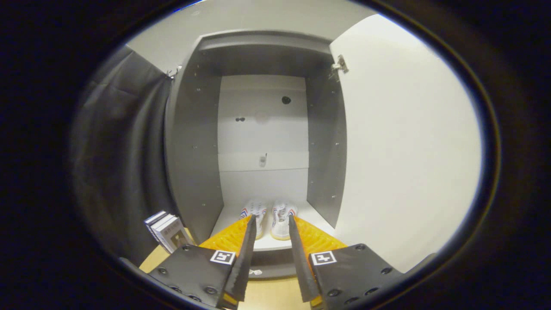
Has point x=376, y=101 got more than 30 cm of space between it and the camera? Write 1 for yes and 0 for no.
0
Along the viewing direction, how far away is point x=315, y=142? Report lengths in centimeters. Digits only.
47.9
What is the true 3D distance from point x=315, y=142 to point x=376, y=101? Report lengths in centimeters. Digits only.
30.7
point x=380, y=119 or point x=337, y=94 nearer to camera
point x=380, y=119
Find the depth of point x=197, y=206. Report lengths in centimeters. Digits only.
26.6
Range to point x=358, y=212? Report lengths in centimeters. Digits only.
23.8
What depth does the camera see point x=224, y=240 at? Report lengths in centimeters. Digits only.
8.8
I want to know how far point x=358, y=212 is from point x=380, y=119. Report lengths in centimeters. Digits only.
20.7
